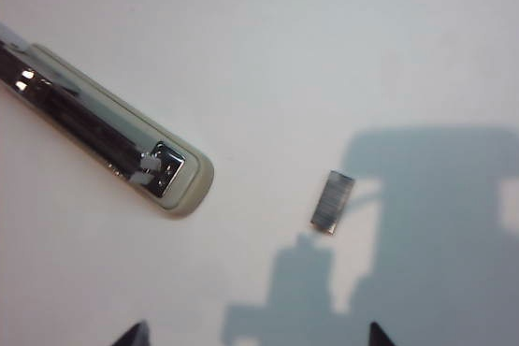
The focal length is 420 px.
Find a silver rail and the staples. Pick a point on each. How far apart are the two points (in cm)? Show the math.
Silver rail: pixel (87, 126), depth ~ 22.8 cm
Staples: pixel (331, 203), depth ~ 21.7 cm
Difference across the image ~ 13.6 cm
Depth difference = 22.8 - 21.7 = 1.1 cm
Total distance = sqrt(difference across the image**2 + depth difference**2) = sqrt(13.6**2 + 1.1**2) = 13.6 cm
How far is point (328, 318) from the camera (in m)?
0.21
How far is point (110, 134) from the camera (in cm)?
22.3
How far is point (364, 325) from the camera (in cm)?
20.5
